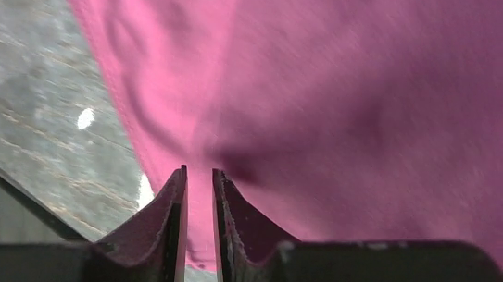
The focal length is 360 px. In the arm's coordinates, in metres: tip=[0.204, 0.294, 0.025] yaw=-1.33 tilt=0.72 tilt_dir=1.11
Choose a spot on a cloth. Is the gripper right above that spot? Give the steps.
Cloth: at (306, 50)
Where the gripper would land: (218, 163)
Offset right in the image ~ 0.034 m
Offset up in the image ~ 0.054 m
Image right, in the arm's axes = (cos(yaw), sin(yaw)) = (cos(-1.33), sin(-1.33)) = (0.238, -0.971)
Image up, in the arm's axes = (-sin(yaw), cos(yaw)) = (0.971, 0.238)
Move = offset right * image right + offset up * image up = 0.034 * (0.238, -0.971) + 0.054 * (0.971, 0.238) = (0.061, -0.020) m
Target = tip + move = (0.204, 0.294) + (0.061, -0.020) = (0.265, 0.274) m
Distance to move = sqrt(0.061**2 + (-0.020)**2) = 0.064 m
Lined up (within 0.02 m)? 0.064 >= 0.02, so no
